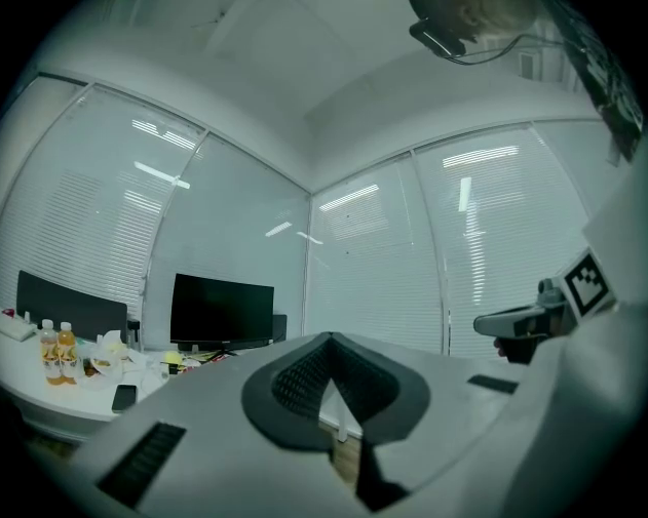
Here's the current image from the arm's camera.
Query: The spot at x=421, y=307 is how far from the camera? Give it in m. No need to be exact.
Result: ~0.87 meters
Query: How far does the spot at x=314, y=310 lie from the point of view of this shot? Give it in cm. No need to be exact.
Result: ~141 centimeters
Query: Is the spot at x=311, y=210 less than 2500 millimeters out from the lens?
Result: Yes
